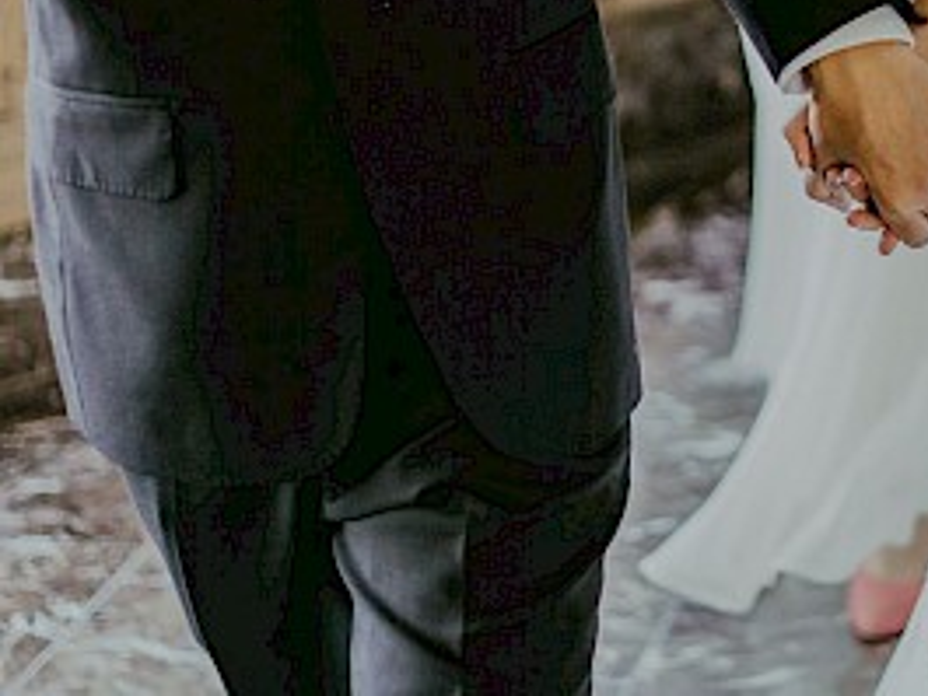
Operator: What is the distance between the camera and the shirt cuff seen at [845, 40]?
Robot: 2.37 m
